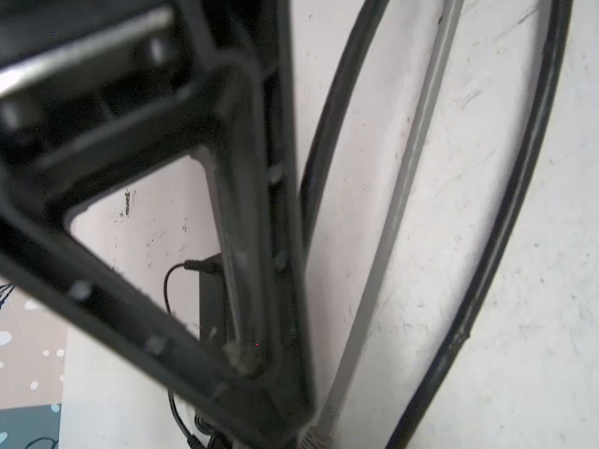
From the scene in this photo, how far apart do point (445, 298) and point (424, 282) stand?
1.0cm

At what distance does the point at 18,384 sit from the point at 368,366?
439mm

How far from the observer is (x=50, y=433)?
410 mm

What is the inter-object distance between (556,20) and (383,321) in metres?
0.12

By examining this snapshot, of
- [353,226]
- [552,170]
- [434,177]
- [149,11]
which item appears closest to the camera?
[149,11]

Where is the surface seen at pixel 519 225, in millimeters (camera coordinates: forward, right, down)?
(148, 78, 1)

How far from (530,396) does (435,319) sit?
0.125 ft

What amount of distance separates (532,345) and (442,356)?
28 millimetres

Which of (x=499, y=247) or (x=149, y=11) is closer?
(x=149, y=11)

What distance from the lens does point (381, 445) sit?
0.16 m

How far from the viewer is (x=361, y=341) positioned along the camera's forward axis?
0.580ft

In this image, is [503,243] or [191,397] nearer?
[191,397]

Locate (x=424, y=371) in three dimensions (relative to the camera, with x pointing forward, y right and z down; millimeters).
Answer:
(156, 49, 55)

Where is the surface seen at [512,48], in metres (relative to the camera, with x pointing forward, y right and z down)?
(0.164, 0.081, -0.063)

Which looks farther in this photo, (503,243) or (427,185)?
(427,185)

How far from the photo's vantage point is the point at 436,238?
0.545ft

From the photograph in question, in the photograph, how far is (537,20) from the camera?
16.0 cm

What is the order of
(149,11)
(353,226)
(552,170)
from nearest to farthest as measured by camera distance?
1. (149,11)
2. (552,170)
3. (353,226)

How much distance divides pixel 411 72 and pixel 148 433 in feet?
0.93

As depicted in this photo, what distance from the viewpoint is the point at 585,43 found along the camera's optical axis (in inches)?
5.82

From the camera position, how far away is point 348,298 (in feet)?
0.61

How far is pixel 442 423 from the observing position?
0.487 ft

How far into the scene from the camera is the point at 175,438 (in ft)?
0.82
